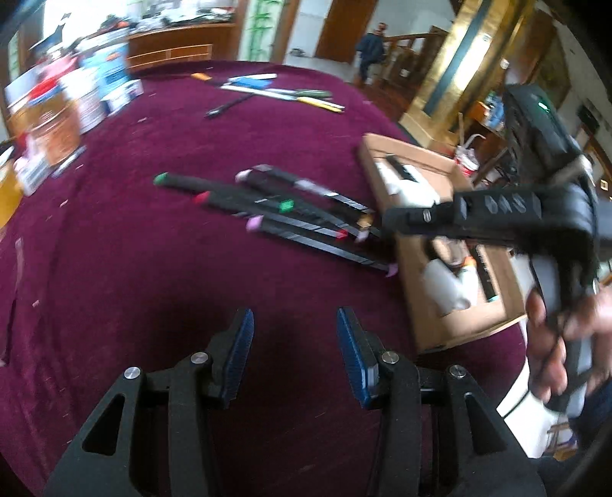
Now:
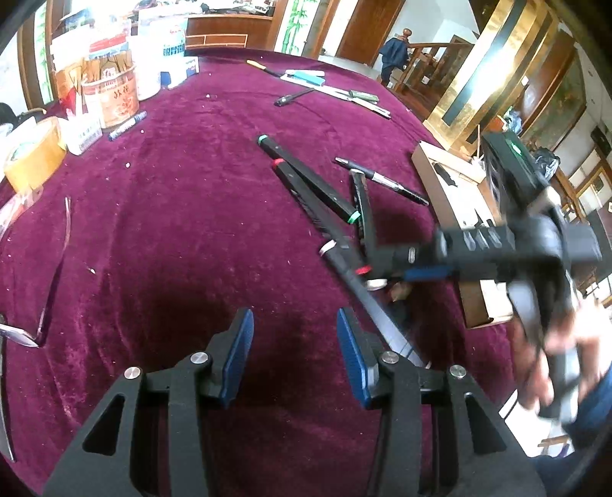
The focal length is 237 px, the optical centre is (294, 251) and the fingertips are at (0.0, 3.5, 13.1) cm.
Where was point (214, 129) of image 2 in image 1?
[137, 156]
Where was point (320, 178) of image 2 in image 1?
[233, 190]
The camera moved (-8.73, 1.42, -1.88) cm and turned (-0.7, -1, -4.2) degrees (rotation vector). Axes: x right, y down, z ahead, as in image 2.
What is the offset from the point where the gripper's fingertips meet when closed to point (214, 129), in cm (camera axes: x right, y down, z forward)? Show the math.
Same point in image 1: (137, 156)
Lens distortion: too large to triangulate
Depth by eye: about 26.0 cm
Right of the camera: about -10.1 cm
Down from the camera: about -15.5 cm
From the fingertips = (right, down, depth) - fingertips = (-10.1, -15.5, 26.0) - (0.0, 3.5, 13.1) = (-10.1, -19.0, 12.9) cm
Would closing now pinch that exact spot? no
